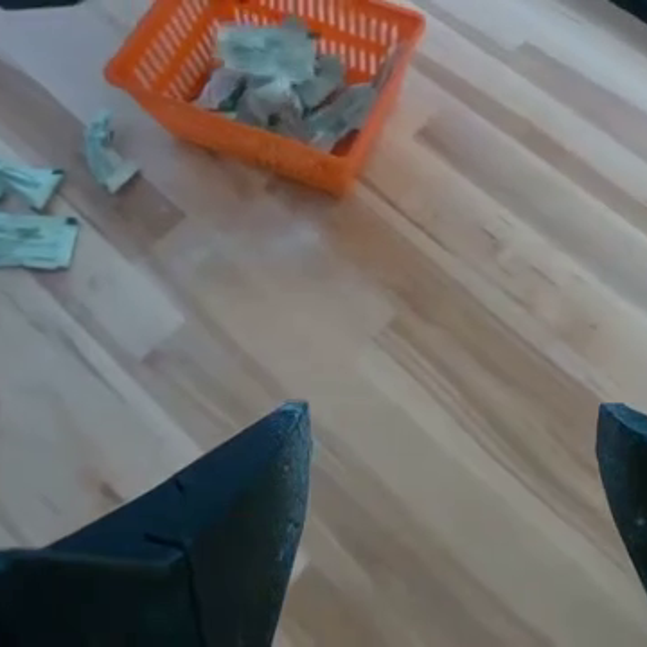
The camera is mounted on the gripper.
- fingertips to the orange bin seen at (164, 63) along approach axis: 28.8 cm.
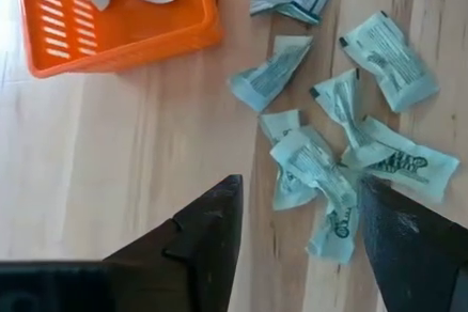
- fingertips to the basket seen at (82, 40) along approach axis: 14.1 cm.
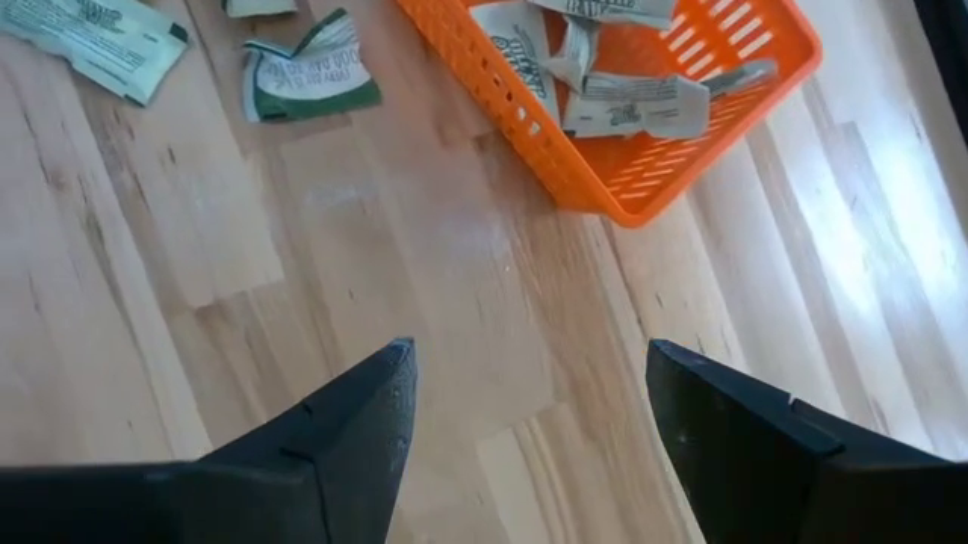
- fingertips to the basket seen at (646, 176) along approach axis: 9.4 cm.
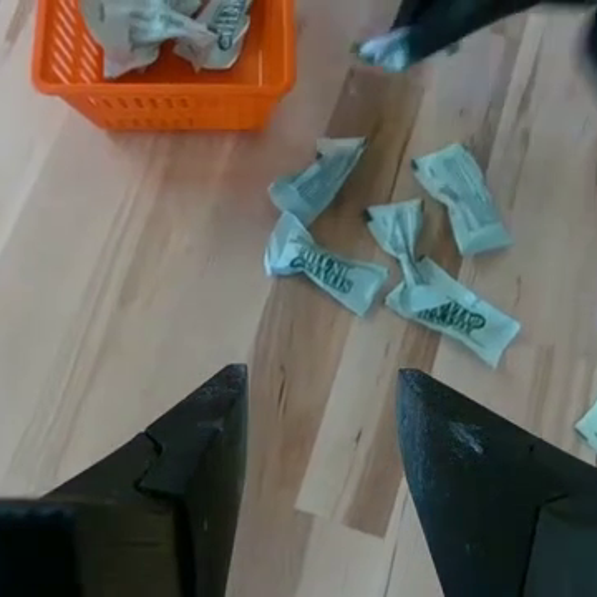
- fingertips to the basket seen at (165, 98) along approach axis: 15.5 cm.
